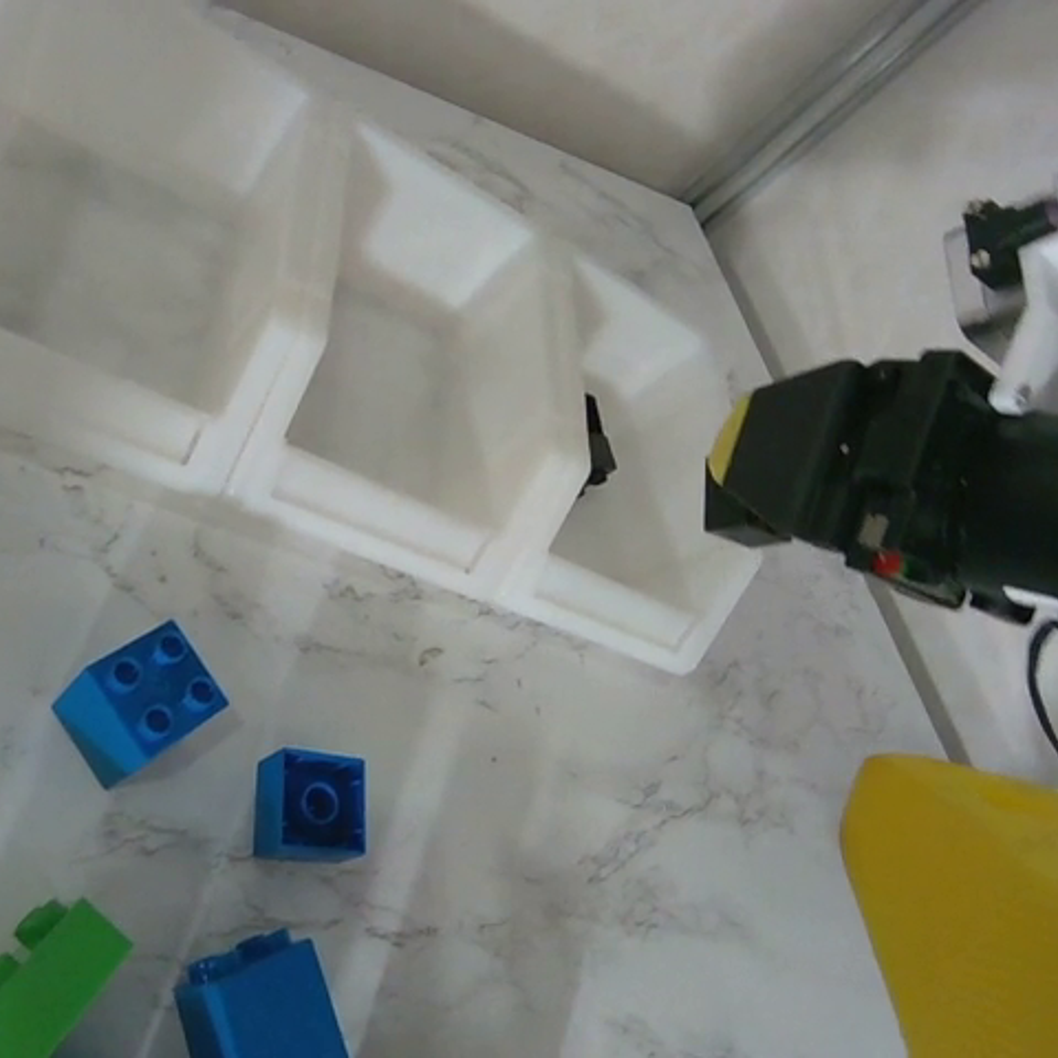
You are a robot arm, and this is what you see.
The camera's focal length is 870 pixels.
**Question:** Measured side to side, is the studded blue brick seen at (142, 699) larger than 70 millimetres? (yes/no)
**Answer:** no

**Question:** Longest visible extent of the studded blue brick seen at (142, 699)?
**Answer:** 46 millimetres or so.

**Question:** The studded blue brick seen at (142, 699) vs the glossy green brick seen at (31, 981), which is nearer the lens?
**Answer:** The closer one is the glossy green brick.

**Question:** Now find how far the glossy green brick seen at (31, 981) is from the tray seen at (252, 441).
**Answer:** Just about 171 millimetres.

